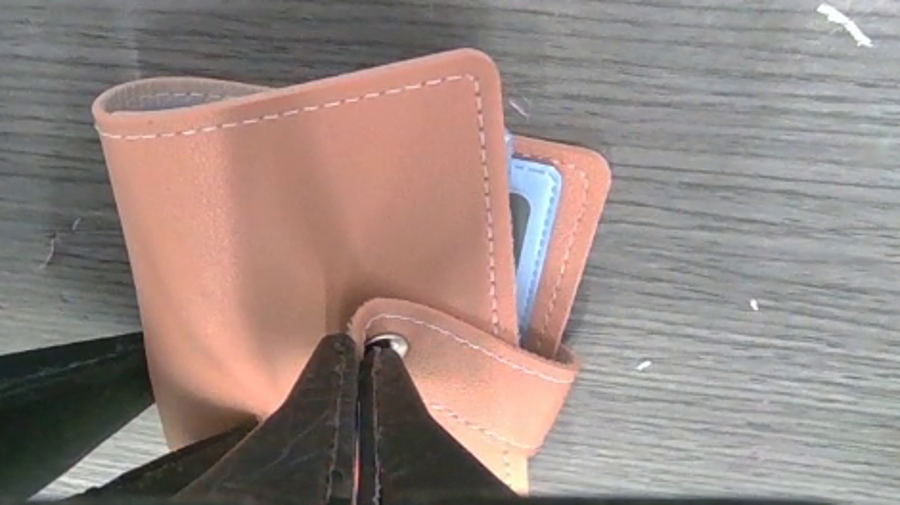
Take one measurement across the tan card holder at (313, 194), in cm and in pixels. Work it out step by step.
True size ≈ 7.6 cm
Opposite edges: (122, 224), (578, 279)
Apparent size = √((578 − 122)² + (279 − 224)²) = 459 px
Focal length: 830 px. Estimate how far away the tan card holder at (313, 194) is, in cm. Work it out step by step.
Distance = focal length × true size / apparent size = 830 × 7.6 / 459 = 13.7 cm
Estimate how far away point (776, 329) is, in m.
0.14
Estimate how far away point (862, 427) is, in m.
0.15
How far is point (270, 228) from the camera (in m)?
0.13
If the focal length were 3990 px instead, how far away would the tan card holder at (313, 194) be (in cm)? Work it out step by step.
Distance = focal length × true size / apparent size = 3990 × 7.6 / 459 = 66.1 cm
